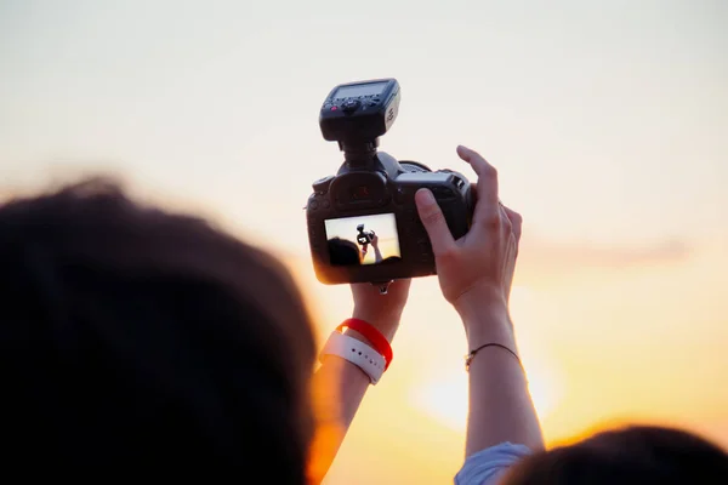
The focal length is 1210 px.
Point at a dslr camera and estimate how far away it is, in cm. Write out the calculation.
Position in the image: (376, 193)
Opposite edges: (362, 81), (384, 283)
Size in the image = √((384 − 362)² + (283 − 81)²) = 203 px
Real size ≈ 18.7 cm
Depth = focal length × real size ÷ size in the image = 1210 × 18.7 ÷ 203 = 111.5 cm
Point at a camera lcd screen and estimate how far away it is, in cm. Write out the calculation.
Position in the image: (363, 240)
Opposite edges: (328, 241), (398, 239)
Size in the image = √((398 − 328)² + (241 − 239)²) = 70 px
Real size ≈ 6.6 cm
Depth = focal length × real size ÷ size in the image = 1210 × 6.6 ÷ 70 = 114.1 cm
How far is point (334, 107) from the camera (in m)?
1.100
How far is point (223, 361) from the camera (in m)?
0.673
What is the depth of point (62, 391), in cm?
65.6
